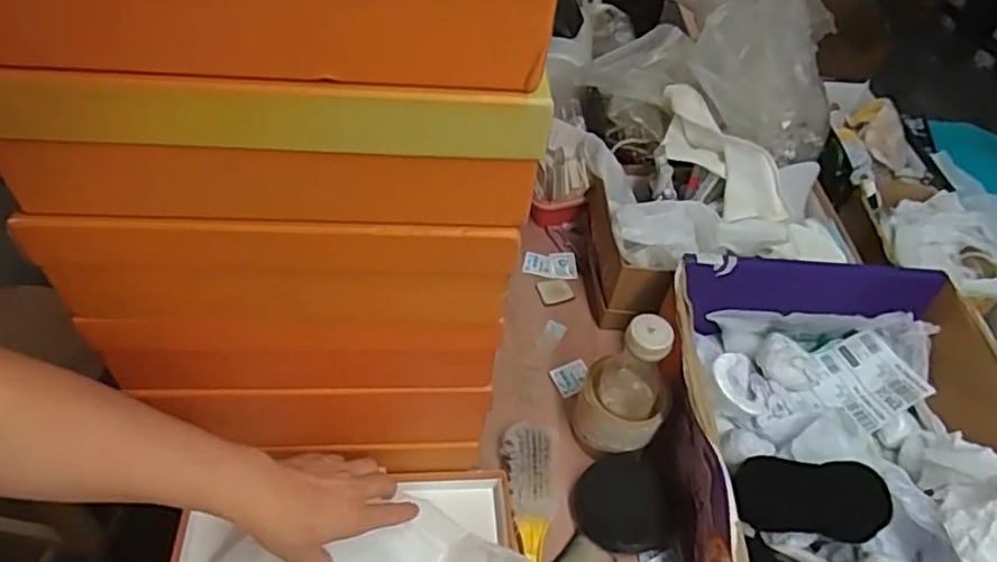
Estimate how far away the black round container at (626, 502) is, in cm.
65.5
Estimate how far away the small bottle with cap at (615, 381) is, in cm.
65.0
